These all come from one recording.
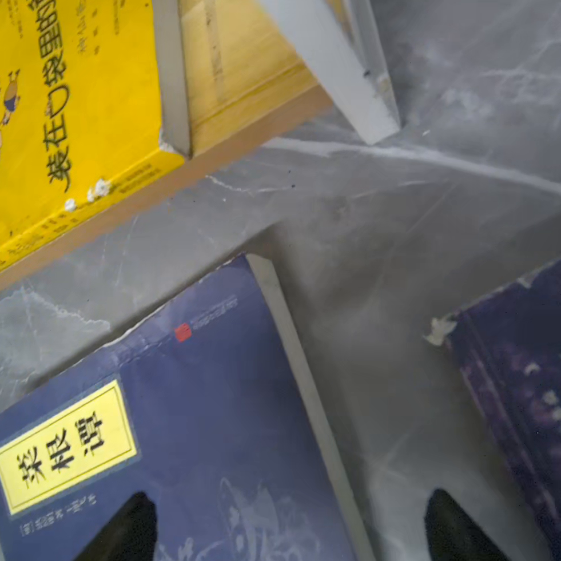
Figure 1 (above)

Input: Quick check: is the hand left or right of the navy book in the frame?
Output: right
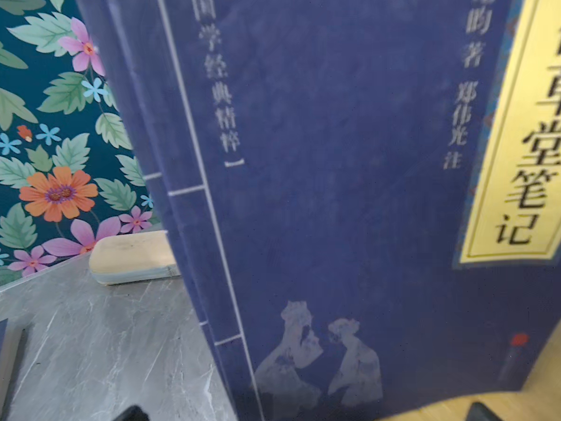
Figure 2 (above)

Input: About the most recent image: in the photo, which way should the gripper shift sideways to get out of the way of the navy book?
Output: left
